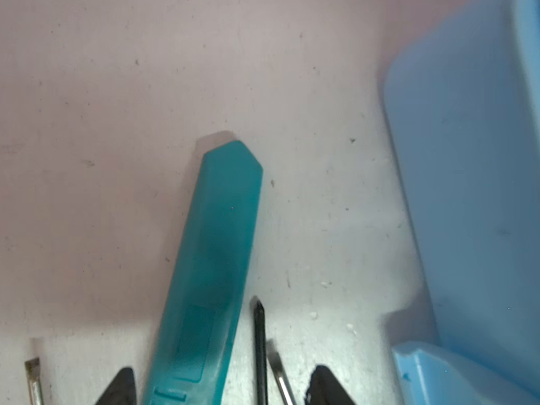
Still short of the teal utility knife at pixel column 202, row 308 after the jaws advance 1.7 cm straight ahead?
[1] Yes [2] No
1
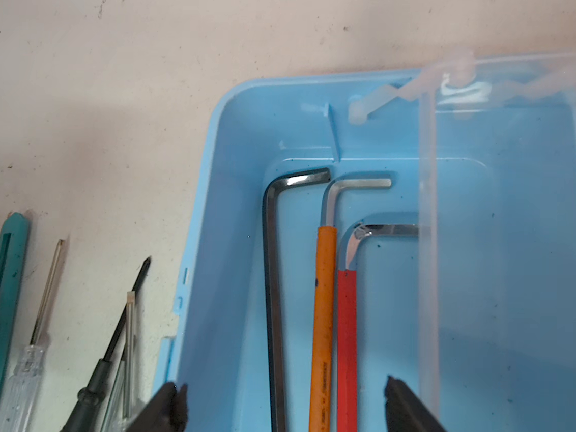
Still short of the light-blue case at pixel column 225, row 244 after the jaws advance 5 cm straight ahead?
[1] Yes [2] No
1
